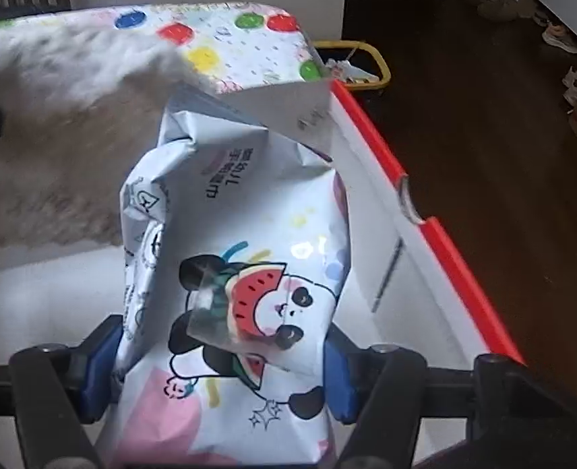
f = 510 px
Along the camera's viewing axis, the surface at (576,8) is 170.8 cm out.
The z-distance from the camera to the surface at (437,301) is 21.5 cm.
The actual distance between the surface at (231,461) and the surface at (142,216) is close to 6.7 cm.
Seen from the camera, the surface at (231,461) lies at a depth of 11.3 cm.
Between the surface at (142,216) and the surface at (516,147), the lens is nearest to the surface at (142,216).
